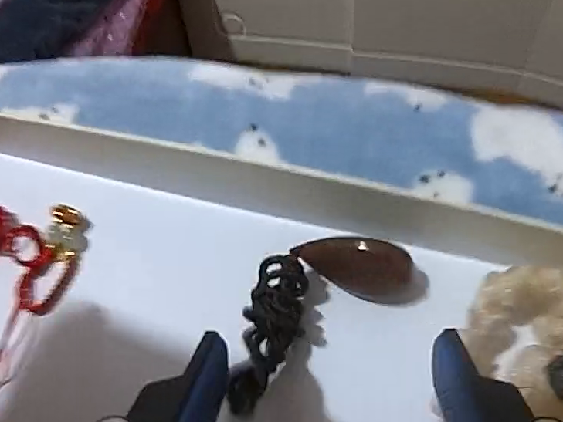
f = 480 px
Were the photo reflected across its horizontal midline, where would the cream fluffy scrunchie located at [551, 325] end up, left or right?
right

After the wrist spins the camera half a turn around its viewing axis, where would the dark brown drop-shaped pendant located at [357, 268] be relative to the cream fluffy scrunchie located at [551, 325]: right or left?
right

